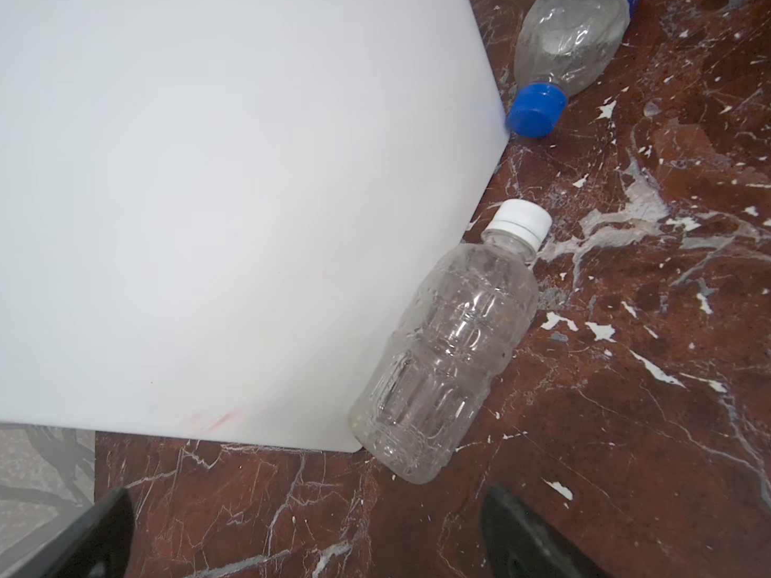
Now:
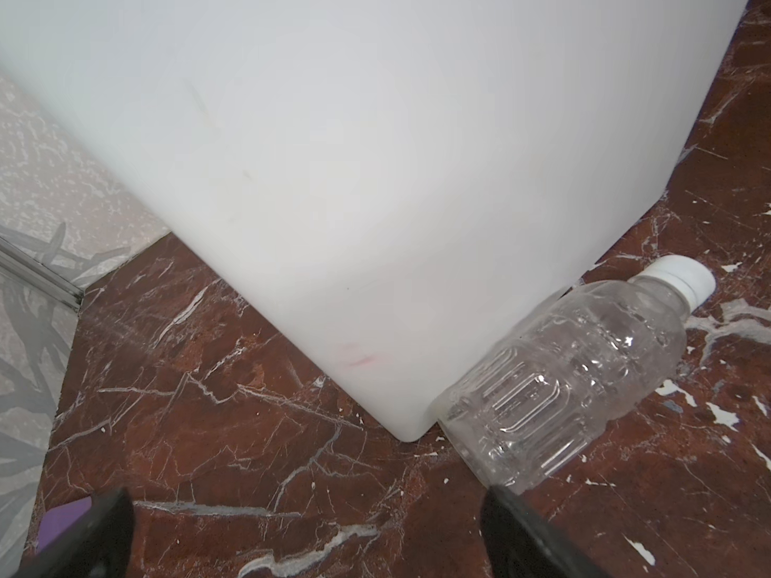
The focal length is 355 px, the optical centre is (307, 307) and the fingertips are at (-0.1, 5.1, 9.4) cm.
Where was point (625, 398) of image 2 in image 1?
[491, 354]
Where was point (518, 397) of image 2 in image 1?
[399, 389]
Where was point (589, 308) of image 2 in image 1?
[437, 283]
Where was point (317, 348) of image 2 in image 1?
[164, 429]
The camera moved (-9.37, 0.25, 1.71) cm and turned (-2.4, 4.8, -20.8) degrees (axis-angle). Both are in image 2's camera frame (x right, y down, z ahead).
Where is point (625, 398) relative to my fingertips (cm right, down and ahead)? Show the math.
In image 1: (491, 354)
Lens distortion: small
With the camera's turn undone = (491, 354) rotated by (2.4, -4.8, 20.8) degrees = (430, 392)
Disparity in x = 430 − 625 = -195 px
Pixels from centre = 430 − 307 = 123 px
Depth = (focal length × move right − pixels from centre × move ahead) ÷ disparity = (355 × (-9.37) − 123 × 1.71) ÷ (-195) = (-3326.35 − 210.33) ÷ (-195) = -3536.68 ÷ (-195) = 18.1 cm
Right of the camera ≈ 16.3 cm
Down from the camera ≈ 4.4 cm
Offset = (right, down, depth) − fingertips = (16.3, 4.4, 18.1) − (-0.1, 5.1, 9.4) = (16.4, -0.7, 8.7) cm
If I closed now, would that point be between the fingertips? no
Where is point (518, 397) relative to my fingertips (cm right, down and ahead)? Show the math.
In image 1: (399, 389)
Lens distortion: small
With the camera's turn undone = (399, 389) rotated by (2.4, -4.8, 20.8) degrees = (336, 394)
Disparity in x = 336 − 518 = -182 px
Pixels from centre = 336 − 307 = 29 px
Depth = (focal length × move right − pixels from centre × move ahead) ÷ disparity = (355 × (-9.37) − 29 × 1.71) ÷ (-182) = (-3326.35 − 49.59) ÷ (-182) = -3375.94 ÷ (-182) = 18.5 cm
Right of the camera ≈ 11.0 cm
Down from the camera ≈ 4.5 cm
Offset = (right, down, depth) − fingertips = (11.0, 4.5, 18.5) − (-0.1, 5.1, 9.4) = (11.1, -0.6, 9.1) cm
If I closed now, would that point be between the fingertips? no
